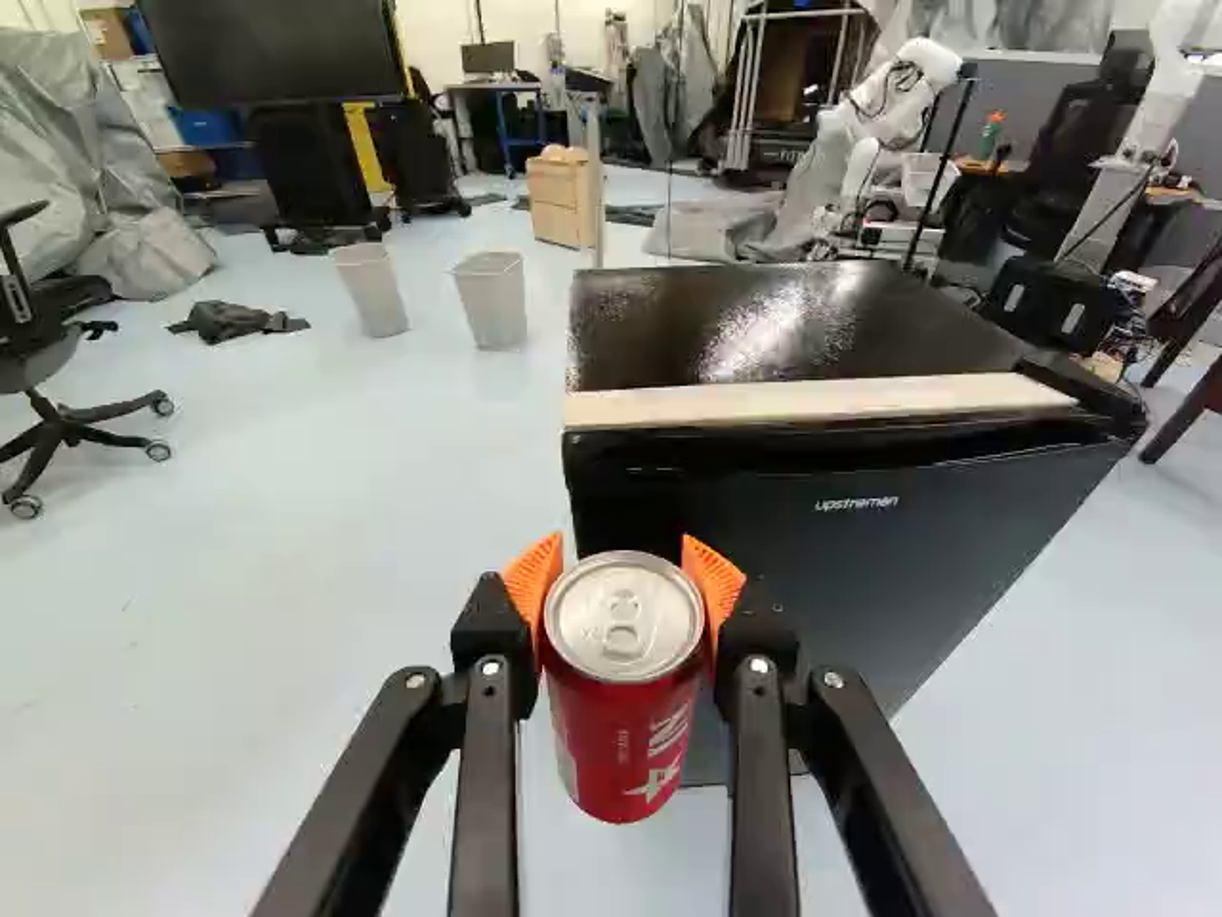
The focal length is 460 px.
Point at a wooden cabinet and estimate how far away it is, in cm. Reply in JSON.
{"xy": [558, 201], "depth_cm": 335.2}
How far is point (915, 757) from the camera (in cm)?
89.7
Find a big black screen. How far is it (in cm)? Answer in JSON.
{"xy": [270, 50], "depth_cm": 267.2}
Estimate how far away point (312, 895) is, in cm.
7.6
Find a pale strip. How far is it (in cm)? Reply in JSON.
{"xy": [821, 400], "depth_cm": 38.3}
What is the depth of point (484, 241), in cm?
372.8
